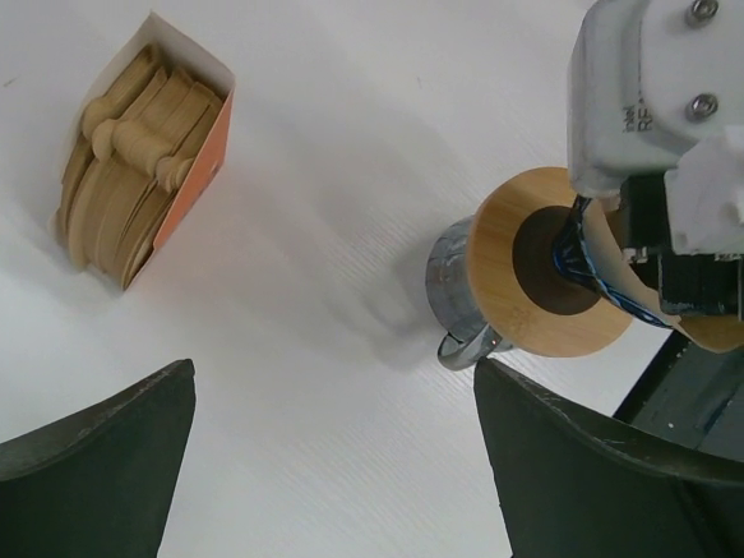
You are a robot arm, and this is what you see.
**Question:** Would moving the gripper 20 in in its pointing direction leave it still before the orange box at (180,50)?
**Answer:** No.

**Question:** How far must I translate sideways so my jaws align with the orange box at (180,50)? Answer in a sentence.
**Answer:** The side-to-side move that centers the gripper on the orange box at (180,50) is 8.2 cm to the left.

